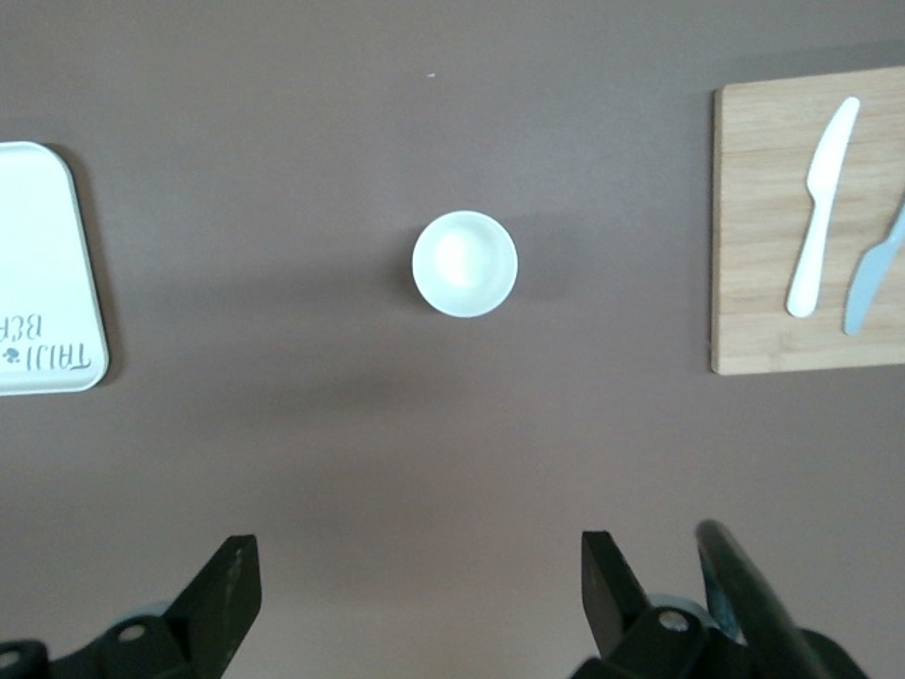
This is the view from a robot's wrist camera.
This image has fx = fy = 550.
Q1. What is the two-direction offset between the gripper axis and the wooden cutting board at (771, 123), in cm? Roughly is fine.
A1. To line the gripper up with the wooden cutting board at (771, 123) in its own frame, it should move 26 centimeters to the right and 20 centimeters up.

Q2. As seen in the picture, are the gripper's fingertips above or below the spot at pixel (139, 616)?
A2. In the picture, the gripper's fingertips are above the spot at pixel (139, 616).

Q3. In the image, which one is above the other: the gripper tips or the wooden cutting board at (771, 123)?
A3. In the image, the wooden cutting board at (771, 123) is above the gripper tips.

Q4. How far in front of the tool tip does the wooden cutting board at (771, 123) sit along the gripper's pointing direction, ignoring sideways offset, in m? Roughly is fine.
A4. 0.29 meters in the pointing direction.

